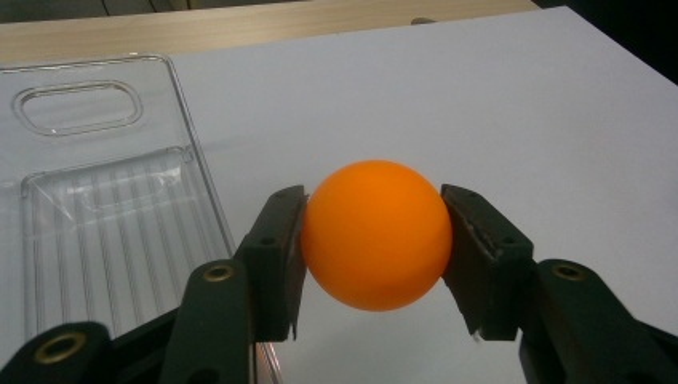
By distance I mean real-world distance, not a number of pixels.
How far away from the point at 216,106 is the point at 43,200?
0.416 feet

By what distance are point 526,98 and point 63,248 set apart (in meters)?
0.411

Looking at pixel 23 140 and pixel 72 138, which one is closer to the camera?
pixel 23 140

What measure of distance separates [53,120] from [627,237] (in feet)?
1.435

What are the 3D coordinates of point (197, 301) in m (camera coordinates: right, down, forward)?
(-0.025, 0.019, 0.061)

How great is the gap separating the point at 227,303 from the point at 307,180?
19.0 cm

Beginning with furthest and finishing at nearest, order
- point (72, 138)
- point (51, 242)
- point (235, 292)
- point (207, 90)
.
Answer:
point (207, 90) > point (72, 138) > point (51, 242) > point (235, 292)

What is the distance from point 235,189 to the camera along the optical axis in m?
0.233

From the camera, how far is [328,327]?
0.635 feet

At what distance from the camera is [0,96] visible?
0.170 metres

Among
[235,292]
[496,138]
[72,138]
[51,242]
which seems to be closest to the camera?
[235,292]

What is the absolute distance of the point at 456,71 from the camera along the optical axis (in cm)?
36.5

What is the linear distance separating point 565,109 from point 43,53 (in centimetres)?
49.8

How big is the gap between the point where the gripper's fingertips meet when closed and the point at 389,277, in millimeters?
43

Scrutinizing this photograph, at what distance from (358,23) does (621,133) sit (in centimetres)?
31.2

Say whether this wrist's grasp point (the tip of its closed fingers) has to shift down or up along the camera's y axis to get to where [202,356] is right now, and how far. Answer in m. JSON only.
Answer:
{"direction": "down", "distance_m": 0.017}

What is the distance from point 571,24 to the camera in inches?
19.21

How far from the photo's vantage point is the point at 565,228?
0.885 ft

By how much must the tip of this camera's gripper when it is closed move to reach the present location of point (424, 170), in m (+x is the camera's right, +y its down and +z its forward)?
(0.058, -0.025, 0.163)

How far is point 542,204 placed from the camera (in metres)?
0.280

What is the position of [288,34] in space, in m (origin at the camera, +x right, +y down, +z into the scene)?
(-0.056, -0.174, 0.382)

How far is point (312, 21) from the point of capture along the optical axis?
402mm

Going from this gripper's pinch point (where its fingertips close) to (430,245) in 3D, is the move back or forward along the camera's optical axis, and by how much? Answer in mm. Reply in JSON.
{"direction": "back", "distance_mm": 41}

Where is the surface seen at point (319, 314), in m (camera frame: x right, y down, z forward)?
(-0.012, 0.069, 0.197)

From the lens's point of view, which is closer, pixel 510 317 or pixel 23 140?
pixel 510 317

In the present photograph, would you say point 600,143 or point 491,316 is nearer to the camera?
point 491,316

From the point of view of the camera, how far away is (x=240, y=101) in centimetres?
28.0
